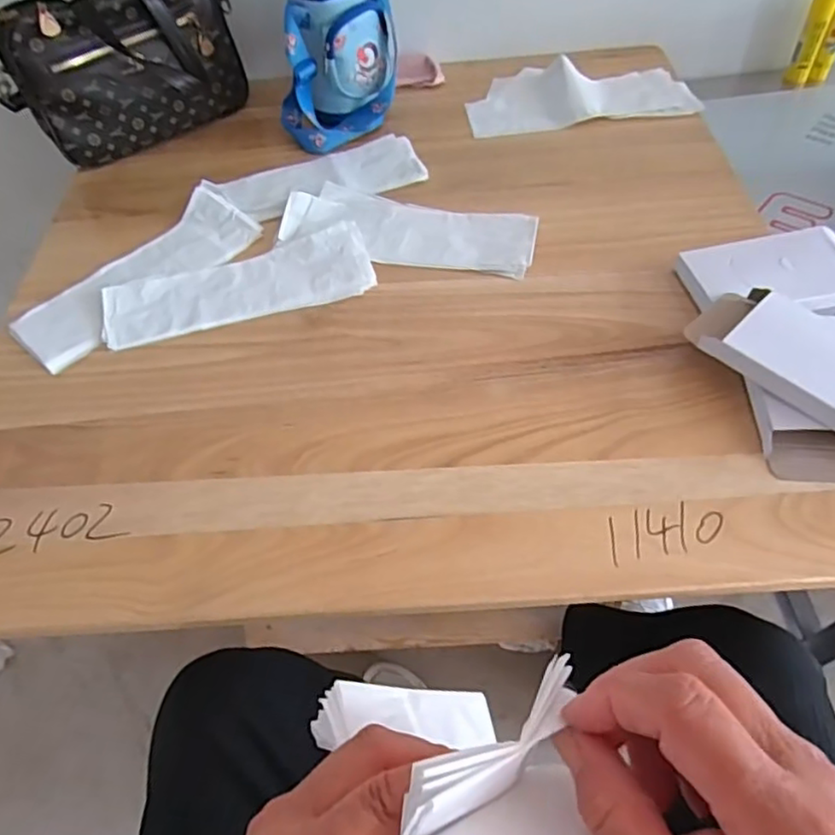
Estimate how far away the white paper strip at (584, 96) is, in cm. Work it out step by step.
Edges: (465, 111), (687, 86)
Actual span ~ 28.3 cm
Apparent span = sqrt((687 - 465)**2 + (111 - 86)**2) = 223 px
Focal length ~ 620 px
Distance from the camera = focal length * actual span / apparent span = 620 * 28.3 / 223 = 78.7 cm
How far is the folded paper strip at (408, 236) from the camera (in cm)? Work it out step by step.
Edges: (284, 209), (535, 251)
Actual span ~ 26.7 cm
Apparent span = sqrt((535 - 284)**2 + (251 - 209)**2) = 254 px
Distance from the camera = focal length * actual span / apparent span = 620 * 26.7 / 254 = 65.2 cm
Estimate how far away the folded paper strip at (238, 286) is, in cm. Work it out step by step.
Edges: (102, 330), (369, 255)
Actual span ~ 27.6 cm
Apparent span = sqrt((369 - 102)**2 + (330 - 255)**2) = 277 px
Distance from the camera = focal length * actual span / apparent span = 620 * 27.6 / 277 = 61.8 cm
